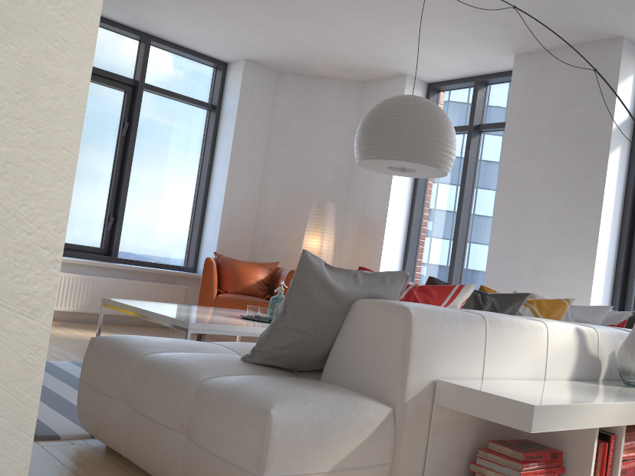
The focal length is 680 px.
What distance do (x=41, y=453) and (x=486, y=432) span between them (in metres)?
1.60

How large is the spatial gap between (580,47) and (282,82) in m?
3.29

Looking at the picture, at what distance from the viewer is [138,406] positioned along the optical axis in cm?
231

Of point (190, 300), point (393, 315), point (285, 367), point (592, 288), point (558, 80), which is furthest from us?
point (190, 300)

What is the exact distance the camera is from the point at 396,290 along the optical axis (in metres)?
2.48

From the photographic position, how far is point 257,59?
741 centimetres

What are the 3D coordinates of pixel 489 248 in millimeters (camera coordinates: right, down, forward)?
(1540, 97, 6089)

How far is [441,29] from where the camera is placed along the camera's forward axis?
583cm

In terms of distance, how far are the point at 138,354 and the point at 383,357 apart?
899 millimetres

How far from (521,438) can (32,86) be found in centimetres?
248

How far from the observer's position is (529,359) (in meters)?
2.57

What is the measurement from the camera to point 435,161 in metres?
3.78

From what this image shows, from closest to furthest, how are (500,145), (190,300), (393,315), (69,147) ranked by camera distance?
(69,147), (393,315), (500,145), (190,300)

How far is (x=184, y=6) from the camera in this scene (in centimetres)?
615

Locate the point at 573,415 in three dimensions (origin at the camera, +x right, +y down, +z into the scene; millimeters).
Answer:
(783, 545, 2078)

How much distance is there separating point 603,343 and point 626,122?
319 cm

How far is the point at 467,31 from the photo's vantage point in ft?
19.0

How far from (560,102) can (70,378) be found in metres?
4.41

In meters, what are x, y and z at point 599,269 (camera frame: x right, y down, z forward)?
(2.23, 0.25, 5.38)

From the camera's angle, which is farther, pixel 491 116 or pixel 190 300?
pixel 190 300

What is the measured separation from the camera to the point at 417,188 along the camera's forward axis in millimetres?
7298

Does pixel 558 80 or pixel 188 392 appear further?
pixel 558 80

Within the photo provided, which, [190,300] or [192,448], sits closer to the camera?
[192,448]
